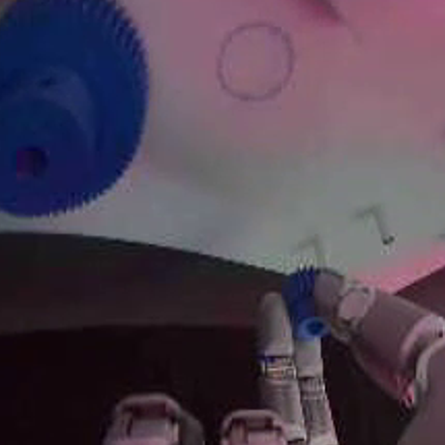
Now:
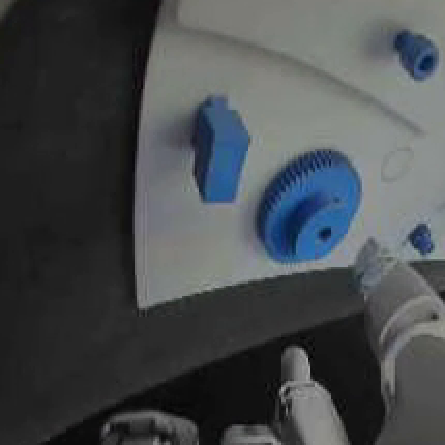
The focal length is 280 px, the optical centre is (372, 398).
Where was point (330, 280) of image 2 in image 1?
[171, 265]
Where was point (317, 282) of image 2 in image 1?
[148, 261]
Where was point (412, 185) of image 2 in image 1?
[310, 138]
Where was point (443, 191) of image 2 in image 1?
[373, 185]
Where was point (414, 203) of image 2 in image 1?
[315, 182]
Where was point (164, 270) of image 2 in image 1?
out of view
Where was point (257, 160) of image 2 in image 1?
out of view
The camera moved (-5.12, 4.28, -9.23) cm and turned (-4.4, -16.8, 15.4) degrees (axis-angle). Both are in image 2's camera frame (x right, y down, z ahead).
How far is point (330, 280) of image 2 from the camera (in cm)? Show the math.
In image 1: (171, 265)
Lens distortion: too large to triangulate
Estimated depth ≈ 25.5 cm
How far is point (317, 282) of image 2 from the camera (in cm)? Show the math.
In image 1: (148, 261)
Lens distortion: too large to triangulate
Estimated depth ≈ 24.3 cm
